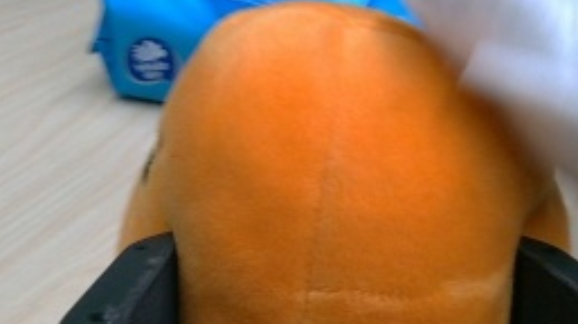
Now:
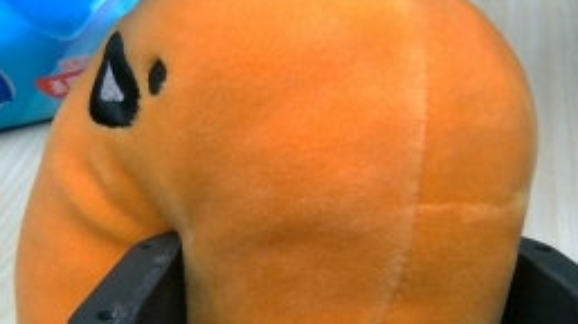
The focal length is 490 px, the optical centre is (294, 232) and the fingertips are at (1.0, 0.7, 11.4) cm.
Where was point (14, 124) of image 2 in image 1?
[160, 100]
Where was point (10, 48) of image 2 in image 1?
[194, 39]
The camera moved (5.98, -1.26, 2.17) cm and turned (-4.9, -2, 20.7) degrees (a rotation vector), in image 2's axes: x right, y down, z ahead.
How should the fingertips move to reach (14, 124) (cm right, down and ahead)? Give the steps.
Match in image 1: (160, 100)
Lens distortion: small
Without the rotation = (160, 100) rotated by (4.9, 2, -20.7) degrees = (129, 111)
Parallax in x = 129 - 14 = 115 px
Pixels from centre = 129 - 294 = -165 px
Depth = (focal length * move right - pixels from centre * move ahead) / parallax = (490 * 5.98 - (-165) * 2.17) / 115 = (2930.2 - (-358.05)) / 115 = 3288.25 / 115 = 28.6 cm
Right of the camera ≈ -16.5 cm
Down from the camera ≈ -6.3 cm
From the fingertips = (right, down, depth) - fingertips = (-16.5, -6.3, 28.6) - (1.0, 0.7, 11.4) = (-17.5, -7.0, 17.2) cm
Between the fingers? no
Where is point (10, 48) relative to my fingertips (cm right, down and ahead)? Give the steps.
Match in image 1: (194, 39)
Lens distortion: small
Without the rotation = (194, 39) rotated by (4.9, 2, -20.7) degrees = (137, 39)
Parallax in x = 137 - 10 = 127 px
Pixels from centre = 137 - 294 = -157 px
Depth = (focal length * move right - pixels from centre * move ahead) / parallax = (490 * 5.98 - (-157) * 2.17) / 127 = (2930.2 - (-340.69)) / 127 = 3270.89 / 127 = 25.8 cm
Right of the camera ≈ -15.2 cm
Down from the camera ≈ -9.7 cm
From the fingertips = (right, down, depth) - fingertips = (-15.2, -9.7, 25.8) - (1.0, 0.7, 11.4) = (-16.2, -10.4, 14.4) cm
Between the fingers? no
